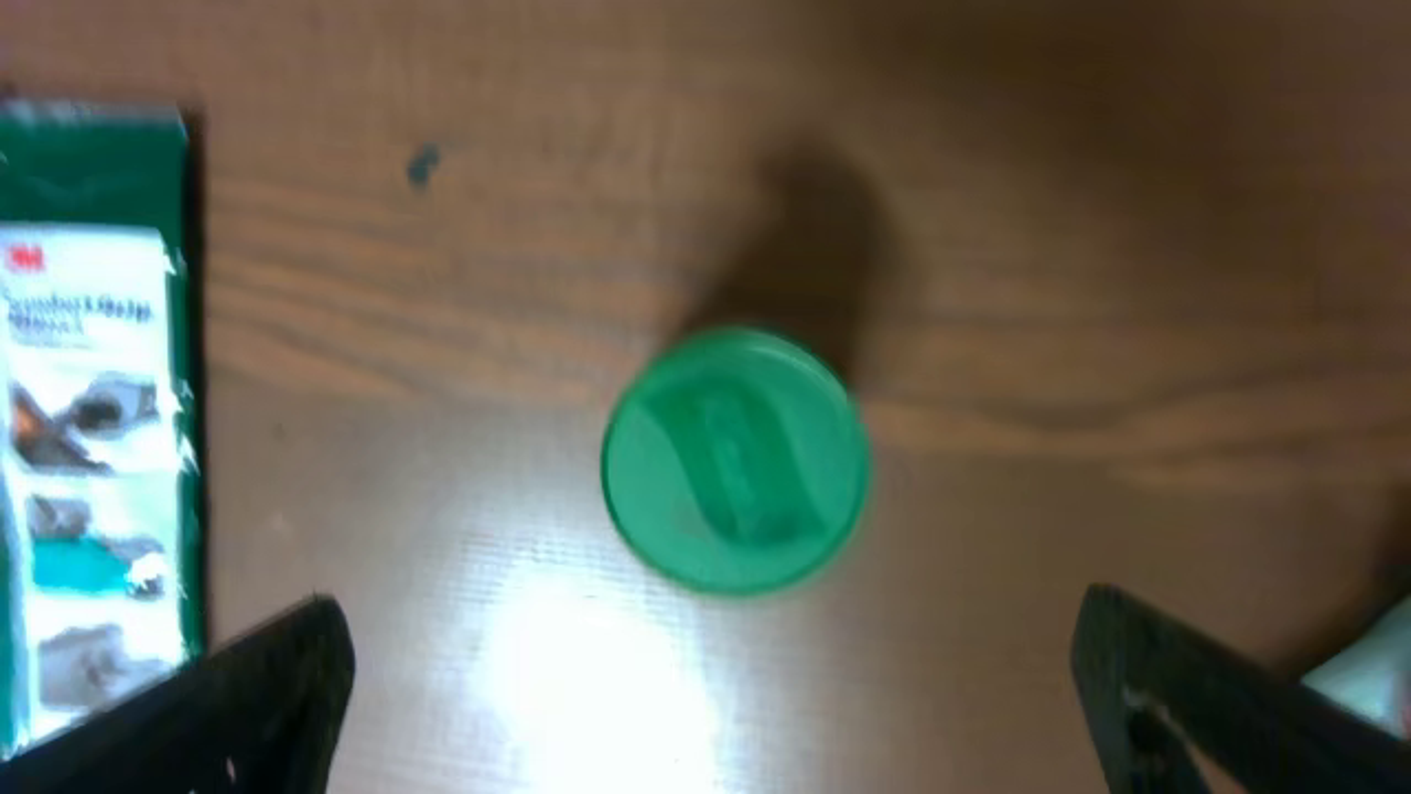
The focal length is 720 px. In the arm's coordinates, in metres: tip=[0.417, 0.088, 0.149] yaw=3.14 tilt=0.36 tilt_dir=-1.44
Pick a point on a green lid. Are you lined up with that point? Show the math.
Green lid: at (737, 440)
Going straight down, the gripper lands at: (716, 513)
Gap right in the image ≈ 0.005 m
Gap up in the image ≈ 0.018 m
Image right, in the arm's axes = (cos(yaw), sin(yaw)) = (cos(3.14), sin(3.14)) = (-1.000, 0.002)
Image up, in the arm's axes = (-sin(yaw), cos(yaw)) = (-0.002, -1.000)
Move = gap right × image right + gap up × image up = 0.005 × (-1.000, 0.002) + 0.018 × (-0.002, -1.000) = (-0.005, -0.018) m
New position = tip + move = (0.417, 0.088) + (-0.005, -0.018) = (0.412, 0.070) m
Length of the move = √((-0.005)² + (-0.018)²) = 0.019 m
Lined up (within 0.02 m)? 0.019 < 0.02, so yes
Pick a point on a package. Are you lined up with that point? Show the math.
Package: at (100, 473)
Going straight down, the gripper lands at: (716, 513)
Gap right in the image ≈ -0.228 m
Gap up in the image ≈ -0.007 m (measured in the arm's xy plane; from this camera angle, the point appears above the landing spot)
Image right, in the arm's axes = (cos(yaw), sin(yaw)) = (cos(3.14), sin(3.14)) = (-1.000, 0.002)
Image up, in the arm's axes = (-sin(yaw), cos(yaw)) = (-0.002, -1.000)
Move = gap right × image right + gap up × image up = -0.228 × (-1.000, 0.002) + (-0.007) × (-0.002, -1.000) = (0.228, 0.007) m
New position = tip + move = (0.417, 0.088) + (0.228, 0.007) = (0.645, 0.095) m
Length of the move = √(0.228² + 0.007²) = 0.228 m
Lined up (within 0.02 m)? 0.228 ≥ 0.02, so no
